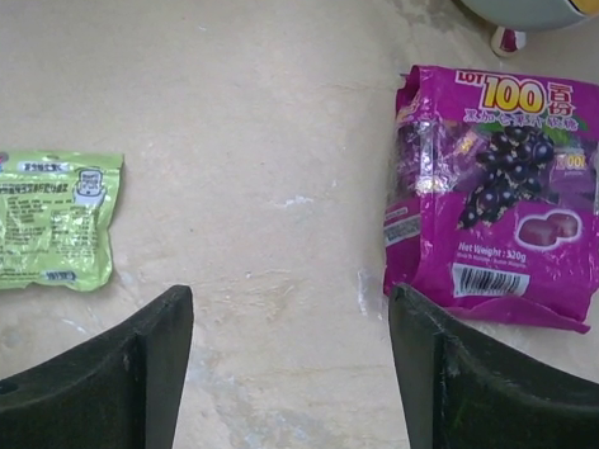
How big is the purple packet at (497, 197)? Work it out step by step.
Physical size: about 16.1 cm
Edges: (486, 318), (510, 75)
Size in pixels = sqrt((510 - 486)^2 + (318 - 75)^2) = 244 px
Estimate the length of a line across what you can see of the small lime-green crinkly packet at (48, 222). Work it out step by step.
Physical size: about 9.0 cm
Edges: (45, 284), (52, 152)
Size in pixels = sqrt((52 - 45)^2 + (284 - 152)^2) = 132 px
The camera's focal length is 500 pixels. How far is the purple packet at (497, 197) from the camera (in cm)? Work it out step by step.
Distance from the camera = focal length * physical size / size in pixels = 500 * 16.1 / 244 = 33.0 cm
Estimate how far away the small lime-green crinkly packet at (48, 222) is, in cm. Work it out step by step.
Distance from the camera = focal length * physical size / size in pixels = 500 * 9.0 / 132 = 34.1 cm
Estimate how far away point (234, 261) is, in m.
0.344
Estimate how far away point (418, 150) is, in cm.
30.7
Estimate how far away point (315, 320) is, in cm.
34.1
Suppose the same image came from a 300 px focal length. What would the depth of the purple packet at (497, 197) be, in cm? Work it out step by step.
Distance from the camera = focal length * physical size / size in pixels = 300 * 16.1 / 244 = 19.8 cm
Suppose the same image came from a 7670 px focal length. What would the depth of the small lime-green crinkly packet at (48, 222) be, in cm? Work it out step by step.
Distance from the camera = focal length * physical size / size in pixels = 7670 * 9.0 / 132 = 523.0 cm
